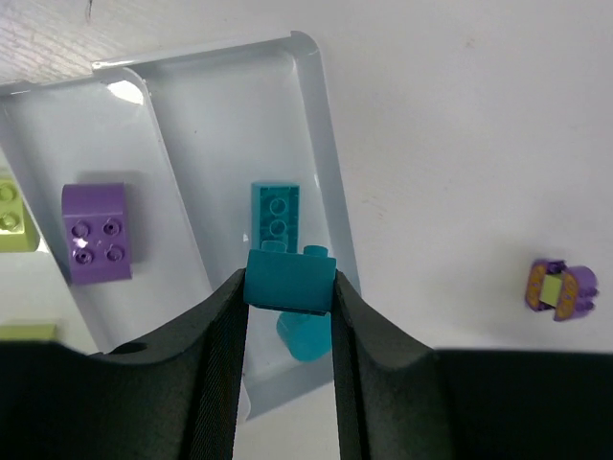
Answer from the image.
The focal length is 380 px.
**Is it the teal lego brick seen at (289, 276) or the purple lego seen at (97, 233) that's farther from the camera?
(A) the teal lego brick
(B) the purple lego**
(B) the purple lego

**Please compute the straight-line distance between the white tray seen at (321, 144) and the teal lego brick seen at (289, 276).
(A) 18 cm
(B) 57 cm
(C) 32 cm**
(A) 18 cm

**Next: overall length of the purple lego seen at (97, 233).
(A) 6 cm
(B) 16 cm
(C) 26 cm
(D) 10 cm**
(A) 6 cm

